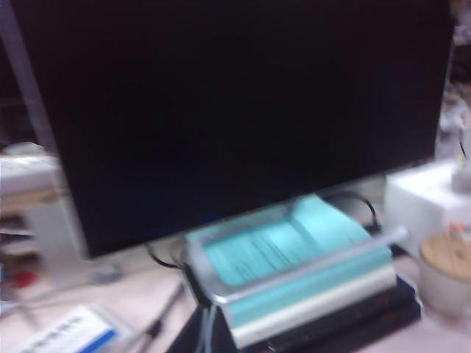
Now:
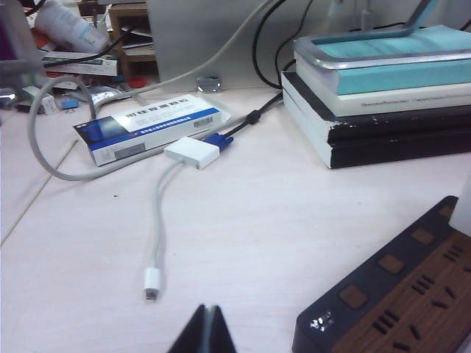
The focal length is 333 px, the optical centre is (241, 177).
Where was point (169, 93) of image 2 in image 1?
[62, 289]
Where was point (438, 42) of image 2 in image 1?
[314, 234]
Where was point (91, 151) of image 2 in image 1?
out of view
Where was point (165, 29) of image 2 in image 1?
[49, 235]
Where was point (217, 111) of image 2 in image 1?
[113, 334]
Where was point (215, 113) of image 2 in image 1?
[111, 339]
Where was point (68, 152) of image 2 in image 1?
out of view
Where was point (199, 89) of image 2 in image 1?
[95, 282]
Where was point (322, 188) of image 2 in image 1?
out of view
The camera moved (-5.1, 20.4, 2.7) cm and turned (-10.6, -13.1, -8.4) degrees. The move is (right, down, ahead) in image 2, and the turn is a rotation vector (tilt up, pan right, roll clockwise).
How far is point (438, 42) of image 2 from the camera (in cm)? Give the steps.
Same point in image 1: (314, 234)
Lens distortion: small
With the camera's turn undone = (314, 234) rotated by (10.6, 13.1, 8.4) degrees = (392, 190)
Parallax in y = 190 - 42 = 148 px
Pixels from centre = 190 - 177 = 13 px
Depth = (focal length * move down - pixels from centre * move ahead) / parallax = (333 * 20.4 - 13 * 2.7) / 148 = (6793.2 - 35.1) / 148 = 6758.1 / 148 = 45.7 cm
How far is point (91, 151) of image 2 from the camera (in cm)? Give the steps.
Same point in image 1: out of view, so can't triangulate
Estimated depth ~ 40.9 cm
